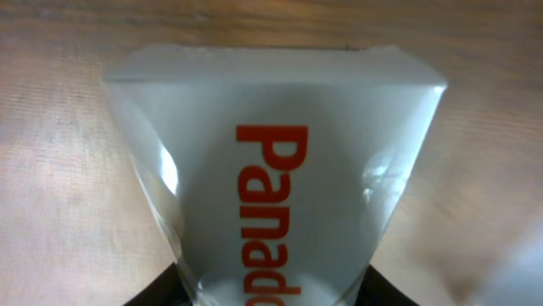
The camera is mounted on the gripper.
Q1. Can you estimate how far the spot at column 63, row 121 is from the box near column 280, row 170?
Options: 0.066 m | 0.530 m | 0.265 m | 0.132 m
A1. 0.132 m

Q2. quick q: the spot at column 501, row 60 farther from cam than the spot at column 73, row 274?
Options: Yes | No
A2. No

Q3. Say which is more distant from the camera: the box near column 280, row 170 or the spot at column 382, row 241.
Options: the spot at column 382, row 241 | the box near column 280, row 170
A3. the spot at column 382, row 241

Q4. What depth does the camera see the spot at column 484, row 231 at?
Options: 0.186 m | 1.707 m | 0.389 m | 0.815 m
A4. 0.186 m

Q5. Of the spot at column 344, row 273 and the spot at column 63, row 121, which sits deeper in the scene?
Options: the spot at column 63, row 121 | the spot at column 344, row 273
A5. the spot at column 63, row 121

